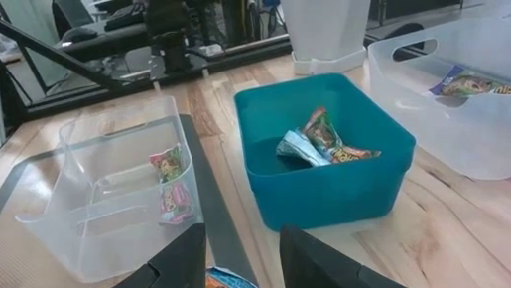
Is the rectangular plastic container seen at column 108, row 203 to your left, gripper-wise? Yes or no? Yes.
In gripper-forward terms, how far away is the rectangular plastic container seen at column 108, row 203 from the tips (cm)? Roughly is fine. About 11 cm along the axis.
